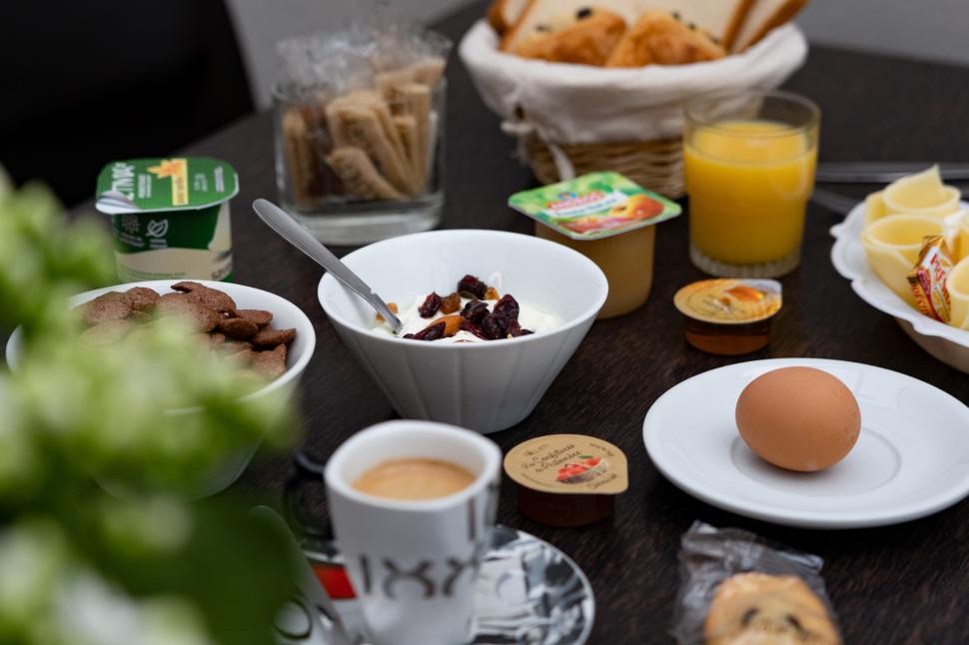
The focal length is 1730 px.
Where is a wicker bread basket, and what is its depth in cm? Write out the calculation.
Pixel: (612, 107)
Endpoints: (492, 110), (801, 62)
Apparent size = sqrt((801 - 492)^2 + (110 - 62)^2) = 313 px
Actual size: about 18.3 cm
Depth = focal length * actual size / apparent size = 1730 * 18.3 / 313 = 101.1 cm
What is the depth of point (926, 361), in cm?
86.8
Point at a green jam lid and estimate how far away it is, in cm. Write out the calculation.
Pixel: (594, 206)
Endpoints: (508, 204), (678, 208)
Apparent size = sqrt((678 - 508)^2 + (208 - 204)^2) = 170 px
Actual size: about 9.0 cm
Depth = focal length * actual size / apparent size = 1730 * 9.0 / 170 = 91.6 cm
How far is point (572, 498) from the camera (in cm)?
74.3
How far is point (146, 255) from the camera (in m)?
0.898
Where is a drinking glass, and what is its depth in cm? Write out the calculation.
Pixel: (749, 180)
Endpoints: (741, 276), (755, 90)
Apparent size = sqrt((755 - 741)^2 + (276 - 90)^2) = 187 px
Actual size: about 10.4 cm
Depth = focal length * actual size / apparent size = 1730 * 10.4 / 187 = 96.2 cm
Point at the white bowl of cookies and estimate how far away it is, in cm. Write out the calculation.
Pixel: (225, 330)
Endpoints: (18, 327), (309, 360)
Apparent size = sqrt((309 - 18)^2 + (360 - 327)^2) = 293 px
Actual size: about 13.4 cm
Depth = focal length * actual size / apparent size = 1730 * 13.4 / 293 = 79.1 cm
